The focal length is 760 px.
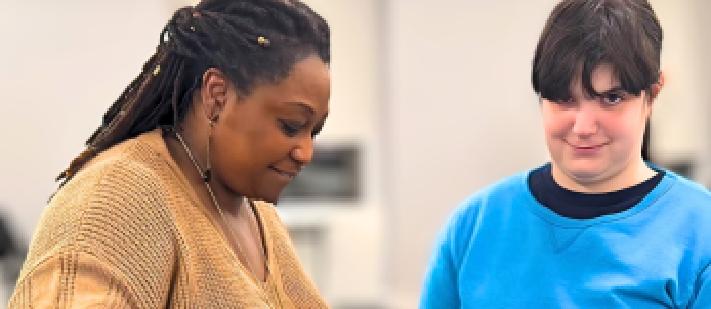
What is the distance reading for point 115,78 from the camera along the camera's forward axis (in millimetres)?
4722

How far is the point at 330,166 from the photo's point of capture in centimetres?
535

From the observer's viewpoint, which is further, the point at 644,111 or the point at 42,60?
the point at 42,60

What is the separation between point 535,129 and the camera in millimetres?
1193

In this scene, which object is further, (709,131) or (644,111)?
(709,131)

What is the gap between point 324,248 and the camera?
5229 millimetres

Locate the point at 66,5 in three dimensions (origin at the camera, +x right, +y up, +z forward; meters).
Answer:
(-1.70, 0.88, 4.63)

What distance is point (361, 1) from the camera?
516 centimetres

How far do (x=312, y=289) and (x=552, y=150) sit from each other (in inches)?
16.7

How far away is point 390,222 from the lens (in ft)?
16.8

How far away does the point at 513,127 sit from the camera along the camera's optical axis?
194 inches

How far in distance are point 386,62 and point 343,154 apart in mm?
724

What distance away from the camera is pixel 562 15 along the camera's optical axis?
98cm

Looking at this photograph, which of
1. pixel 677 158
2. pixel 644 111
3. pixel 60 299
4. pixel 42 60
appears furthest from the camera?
pixel 677 158

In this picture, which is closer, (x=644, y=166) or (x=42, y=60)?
(x=644, y=166)

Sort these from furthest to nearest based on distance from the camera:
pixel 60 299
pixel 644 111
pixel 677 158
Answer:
pixel 677 158
pixel 644 111
pixel 60 299

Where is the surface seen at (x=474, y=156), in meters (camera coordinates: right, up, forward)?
(0.79, -0.02, 4.99)

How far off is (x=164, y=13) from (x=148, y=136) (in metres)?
4.00

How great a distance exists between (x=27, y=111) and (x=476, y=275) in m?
4.24

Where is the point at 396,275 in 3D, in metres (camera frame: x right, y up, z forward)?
(0.28, -0.83, 5.15)

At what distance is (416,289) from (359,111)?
50.9 inches

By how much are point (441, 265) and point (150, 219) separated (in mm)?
456

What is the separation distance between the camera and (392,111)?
497 cm
